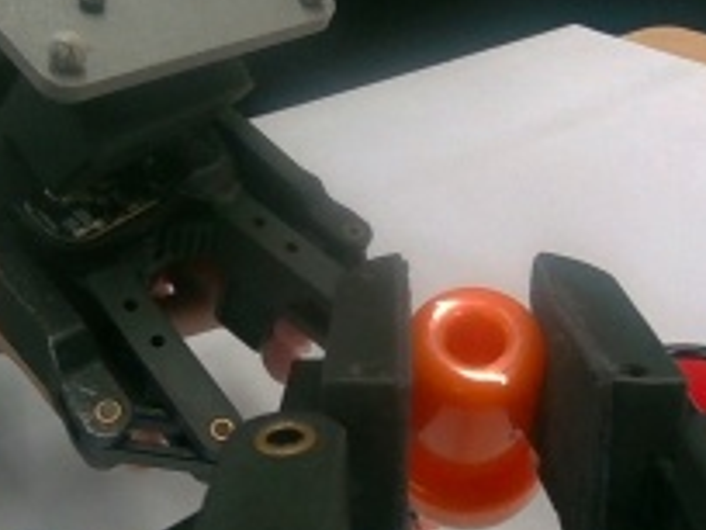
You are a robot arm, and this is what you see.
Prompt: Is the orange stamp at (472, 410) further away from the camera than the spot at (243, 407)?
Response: Nope

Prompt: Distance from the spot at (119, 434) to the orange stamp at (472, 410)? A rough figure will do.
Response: 86 mm

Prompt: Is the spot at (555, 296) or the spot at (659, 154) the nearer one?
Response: The spot at (555, 296)

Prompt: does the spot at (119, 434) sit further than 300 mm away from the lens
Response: Nope

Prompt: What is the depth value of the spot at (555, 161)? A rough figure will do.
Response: 417 mm

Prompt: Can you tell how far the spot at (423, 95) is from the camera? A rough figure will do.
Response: 525 mm

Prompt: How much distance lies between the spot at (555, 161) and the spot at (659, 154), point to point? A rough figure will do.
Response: 57 mm

